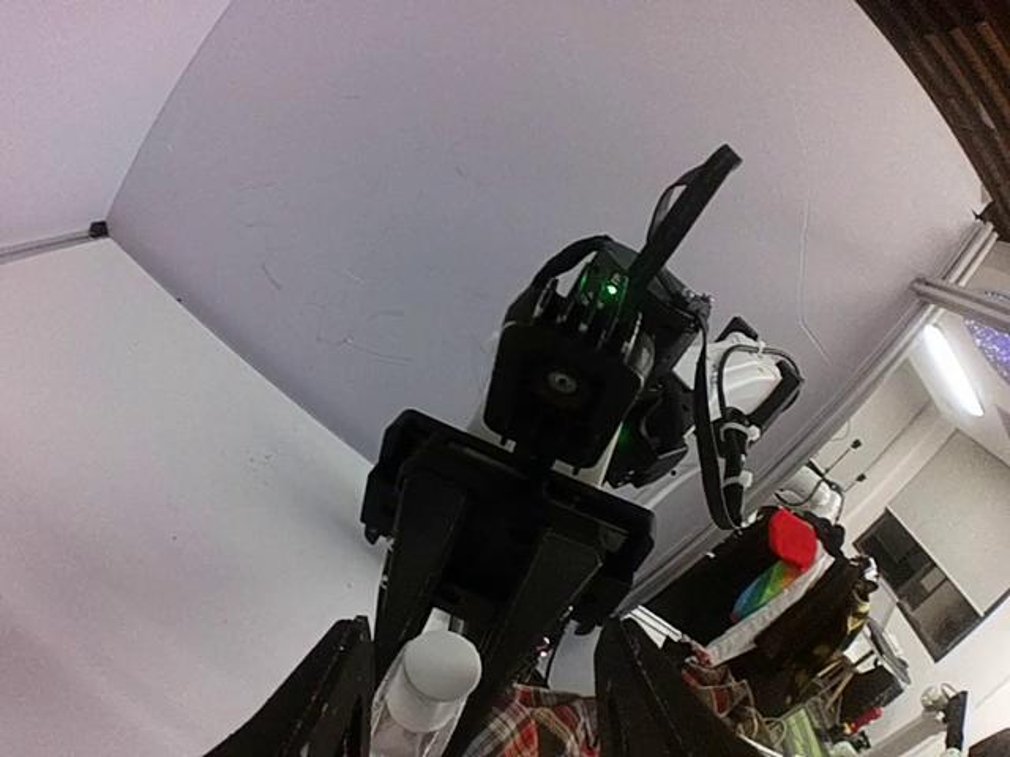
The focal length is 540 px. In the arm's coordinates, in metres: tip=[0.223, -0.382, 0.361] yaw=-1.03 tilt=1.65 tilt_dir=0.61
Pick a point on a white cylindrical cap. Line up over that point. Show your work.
White cylindrical cap: pixel (436, 677)
Going straight down, the gripper lands at: (472, 656)
Error right in the image ≈ -0.004 m
Error up in the image ≈ -0.005 m
Image right, in the arm's axes = (cos(yaw), sin(yaw)) = (cos(-1.03), sin(-1.03)) = (0.515, -0.857)
Image up, in the arm's axes = (-sin(yaw), cos(yaw)) = (0.857, 0.515)
Move = error right * image right + error up * image up = -0.004 * (0.515, -0.857) + (-0.005) * (0.857, 0.515) = (-0.006, 0.001) m
Target = tip + move = (0.223, -0.382) + (-0.006, 0.001) = (0.217, -0.381) m
Length of the move = sqrt((-0.006)^2 + 0.001^2) = 0.006 m
Lined up before moving (within 0.02 m)? 0.006 < 0.02, so yes
